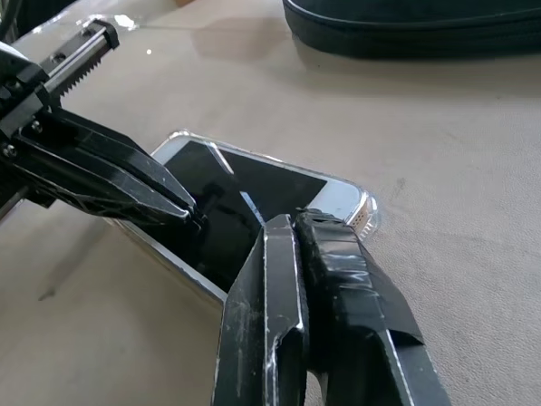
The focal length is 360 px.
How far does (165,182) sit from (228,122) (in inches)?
2.81

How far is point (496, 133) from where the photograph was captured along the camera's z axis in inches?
5.23

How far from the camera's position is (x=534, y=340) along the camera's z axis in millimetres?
89

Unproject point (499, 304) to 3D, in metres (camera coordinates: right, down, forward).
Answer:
(0.061, 0.027, 0.097)

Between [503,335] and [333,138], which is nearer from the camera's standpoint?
[503,335]

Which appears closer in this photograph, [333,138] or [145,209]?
[145,209]

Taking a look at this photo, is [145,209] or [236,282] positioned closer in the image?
[236,282]

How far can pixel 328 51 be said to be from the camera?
20.0 cm

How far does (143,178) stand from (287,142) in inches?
2.62

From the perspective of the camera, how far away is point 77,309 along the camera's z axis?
14.1cm

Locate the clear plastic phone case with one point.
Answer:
(364, 203)

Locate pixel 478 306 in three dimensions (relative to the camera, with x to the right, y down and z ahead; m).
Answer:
(0.056, 0.028, 0.098)

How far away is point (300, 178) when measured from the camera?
0.439ft

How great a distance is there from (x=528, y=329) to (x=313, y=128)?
0.356 ft

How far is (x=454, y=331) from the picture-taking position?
95mm

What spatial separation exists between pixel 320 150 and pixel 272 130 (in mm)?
31

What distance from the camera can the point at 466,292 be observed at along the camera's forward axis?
10.2 cm

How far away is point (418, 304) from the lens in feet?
0.337
